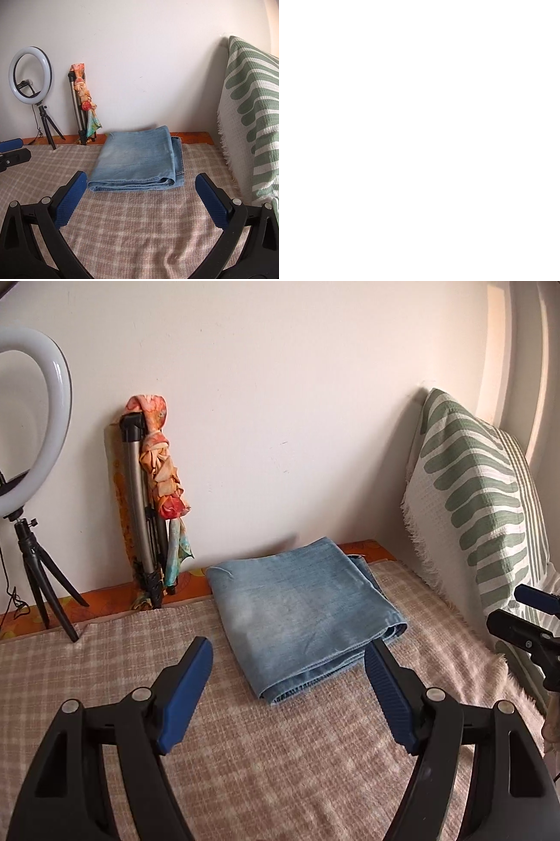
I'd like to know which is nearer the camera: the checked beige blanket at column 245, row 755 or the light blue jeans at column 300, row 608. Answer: the checked beige blanket
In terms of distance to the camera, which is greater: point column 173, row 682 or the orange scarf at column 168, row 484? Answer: the orange scarf at column 168, row 484
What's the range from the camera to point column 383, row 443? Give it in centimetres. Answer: 49.5cm
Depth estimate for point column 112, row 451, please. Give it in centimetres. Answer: 30.5cm
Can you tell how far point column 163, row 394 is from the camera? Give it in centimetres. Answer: 29.2cm
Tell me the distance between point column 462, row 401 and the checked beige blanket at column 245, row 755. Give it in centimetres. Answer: 87.9cm
